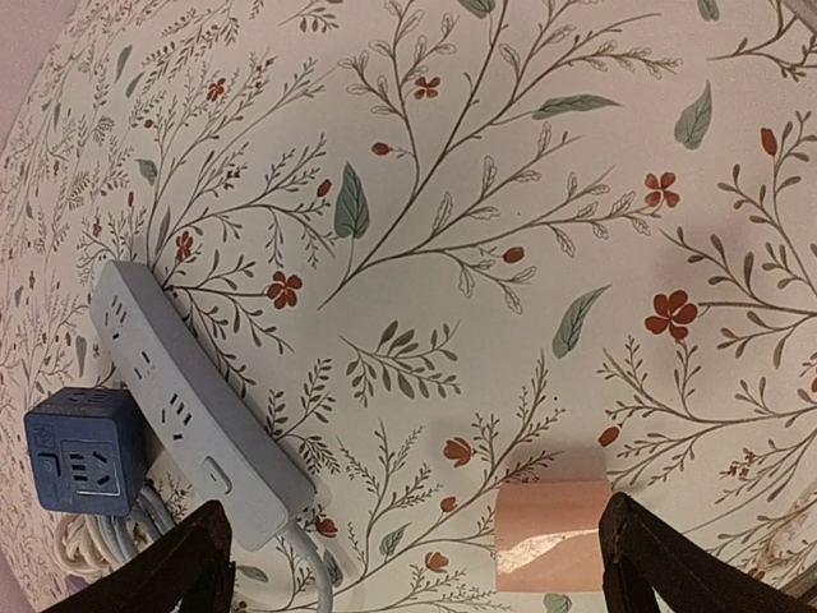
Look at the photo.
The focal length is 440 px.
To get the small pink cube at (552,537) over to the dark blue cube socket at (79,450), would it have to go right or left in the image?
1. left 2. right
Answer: 1
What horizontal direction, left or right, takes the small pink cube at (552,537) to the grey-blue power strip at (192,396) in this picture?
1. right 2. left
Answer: 2
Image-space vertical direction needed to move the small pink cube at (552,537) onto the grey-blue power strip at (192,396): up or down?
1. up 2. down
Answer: 1
